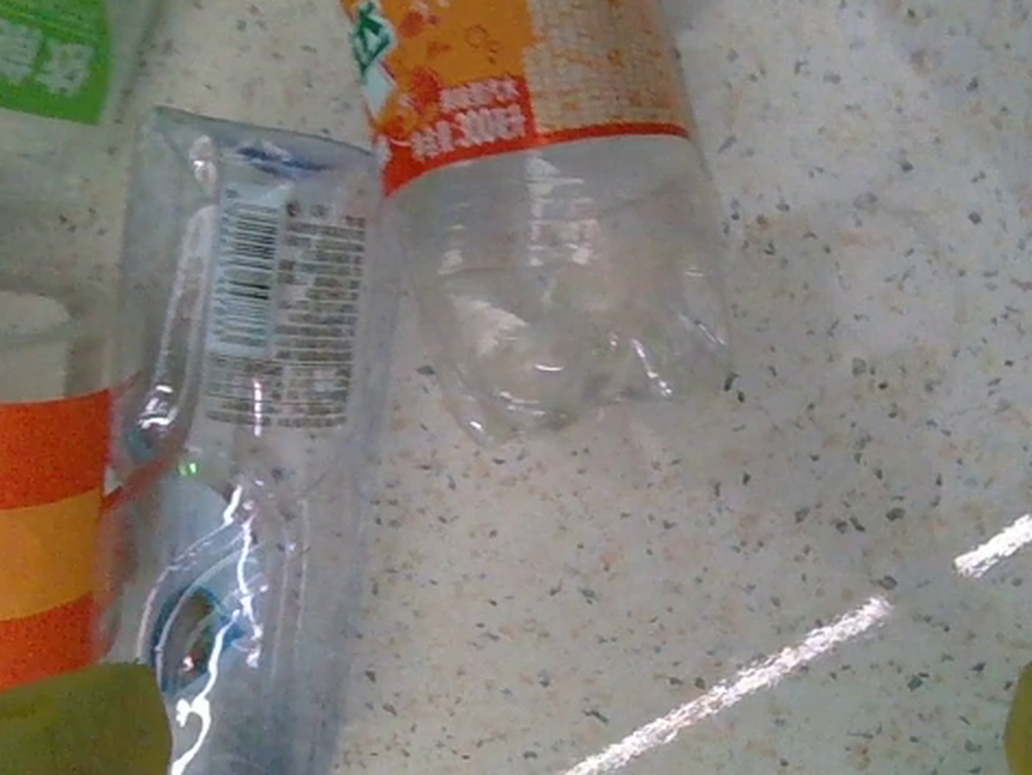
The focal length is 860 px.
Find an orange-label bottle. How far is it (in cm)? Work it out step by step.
Pixel: (508, 29)
Opposite edges: (358, 65), (656, 8)
Size in the image = sqrt((656 - 358)**2 + (65 - 8)**2) = 303 px
Real size ~ 5.1 cm
Depth = focal length * real size / size in the image = 860 * 5.1 / 303 = 14.5 cm
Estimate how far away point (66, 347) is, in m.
0.180
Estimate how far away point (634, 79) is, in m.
0.137
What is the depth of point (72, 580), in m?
0.188
